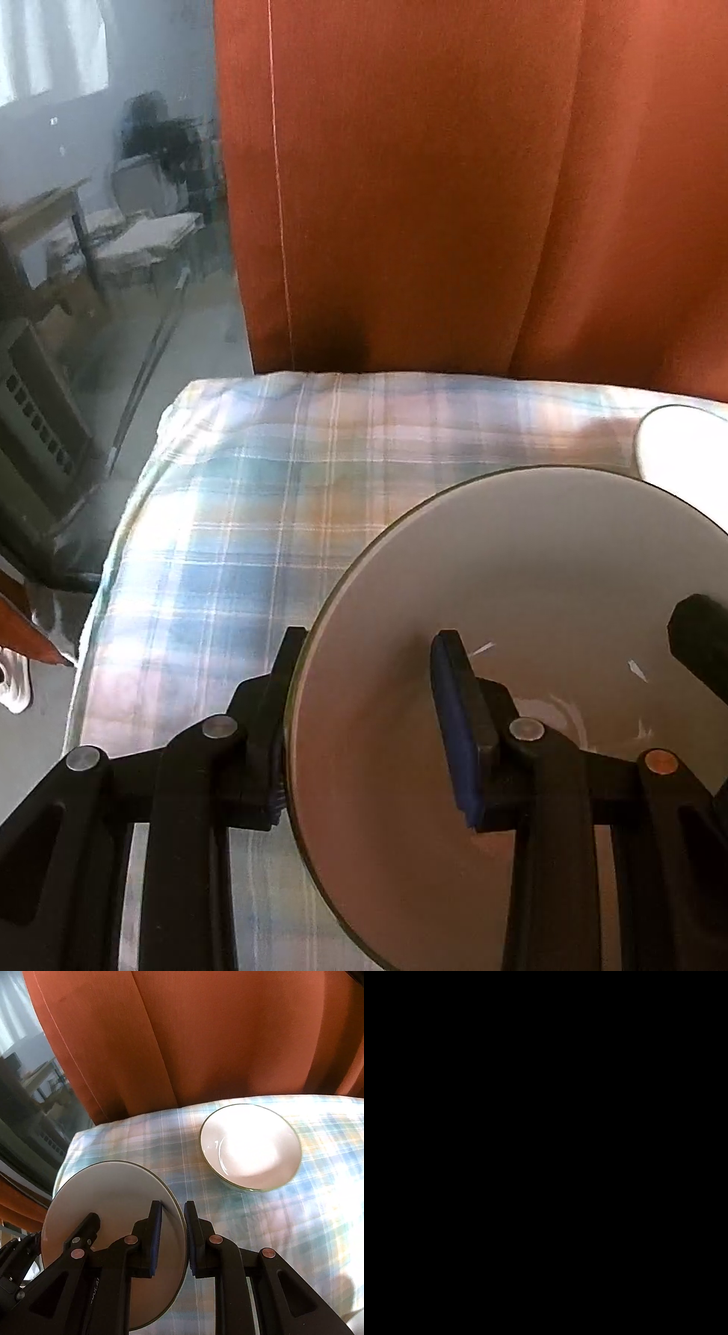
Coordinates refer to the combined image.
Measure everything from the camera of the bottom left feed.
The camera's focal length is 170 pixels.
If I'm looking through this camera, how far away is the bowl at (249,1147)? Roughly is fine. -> Roughly 24 cm.
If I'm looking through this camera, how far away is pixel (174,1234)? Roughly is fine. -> Roughly 9 cm.
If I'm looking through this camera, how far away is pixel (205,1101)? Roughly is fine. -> Roughly 33 cm.
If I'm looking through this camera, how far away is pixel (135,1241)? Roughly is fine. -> Roughly 7 cm.
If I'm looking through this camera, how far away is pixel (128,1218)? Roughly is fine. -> Roughly 12 cm.
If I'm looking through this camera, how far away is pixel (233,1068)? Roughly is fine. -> Roughly 27 cm.
